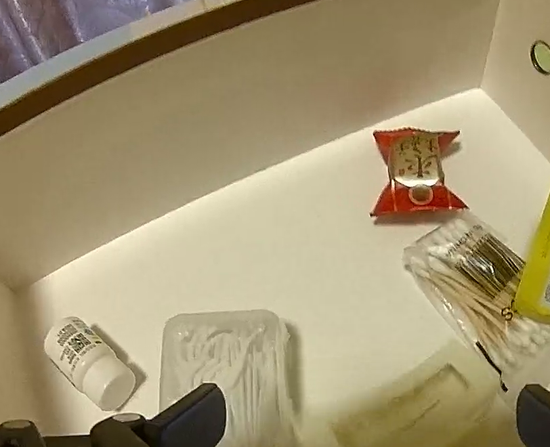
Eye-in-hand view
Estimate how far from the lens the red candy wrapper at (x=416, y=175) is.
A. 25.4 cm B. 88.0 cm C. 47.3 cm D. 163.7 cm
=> A
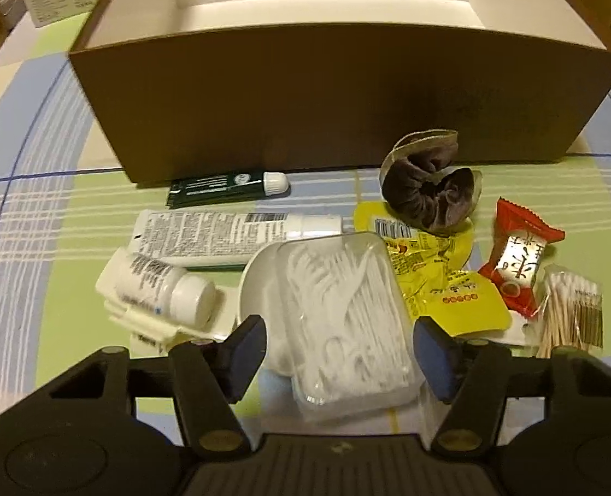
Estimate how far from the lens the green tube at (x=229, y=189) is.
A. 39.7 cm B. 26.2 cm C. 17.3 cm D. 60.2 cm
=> B
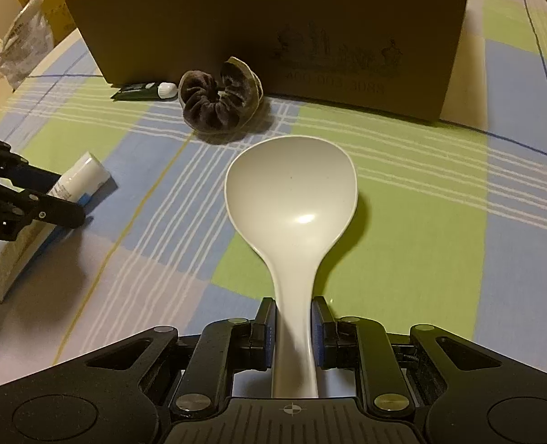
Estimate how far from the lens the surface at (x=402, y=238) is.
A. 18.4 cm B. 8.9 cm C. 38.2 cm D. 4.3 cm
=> A
